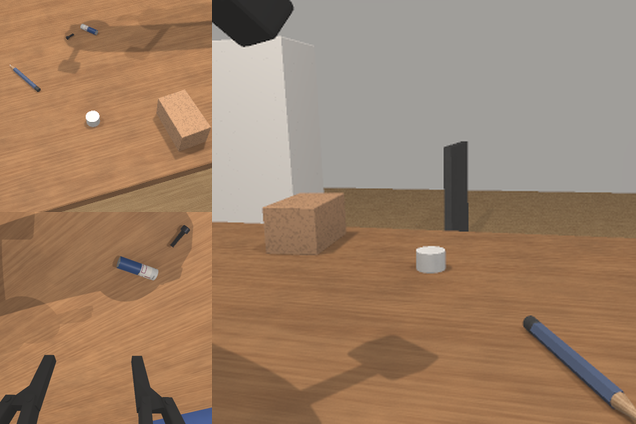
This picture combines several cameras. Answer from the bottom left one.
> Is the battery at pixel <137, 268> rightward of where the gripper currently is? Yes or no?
yes
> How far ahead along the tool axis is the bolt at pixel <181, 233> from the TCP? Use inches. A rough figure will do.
Roughly 4 in.
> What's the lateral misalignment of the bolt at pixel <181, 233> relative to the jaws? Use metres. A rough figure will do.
From here, 0.09 m to the right.
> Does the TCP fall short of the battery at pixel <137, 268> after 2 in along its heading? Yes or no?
yes
